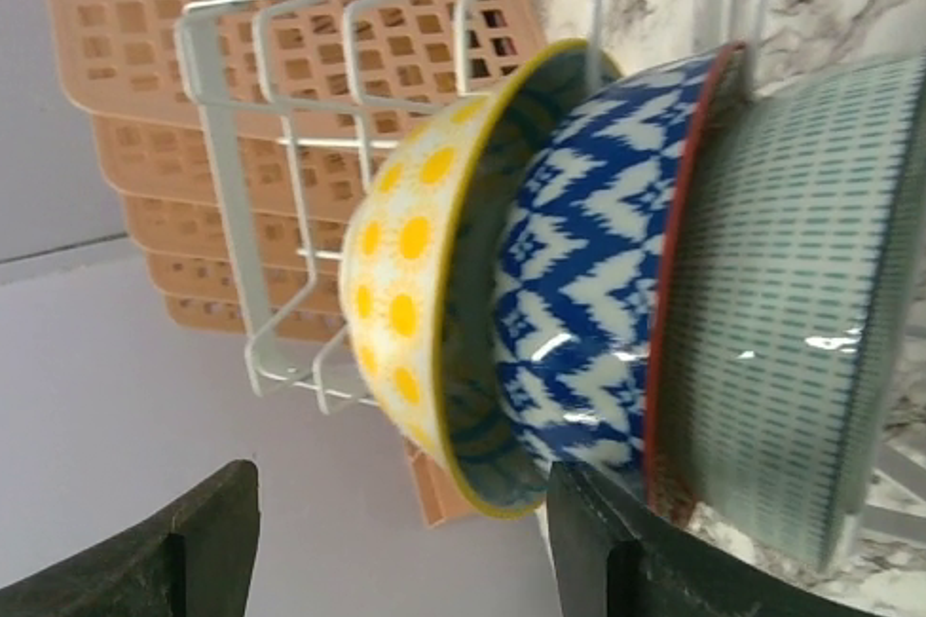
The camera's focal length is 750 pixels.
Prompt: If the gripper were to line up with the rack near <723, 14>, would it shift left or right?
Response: Right.

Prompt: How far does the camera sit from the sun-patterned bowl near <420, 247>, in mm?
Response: Roughly 152mm.

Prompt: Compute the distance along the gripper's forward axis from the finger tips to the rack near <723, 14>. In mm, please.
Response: Roughly 215mm.

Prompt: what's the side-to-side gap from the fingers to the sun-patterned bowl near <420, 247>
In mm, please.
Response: Right by 4mm.

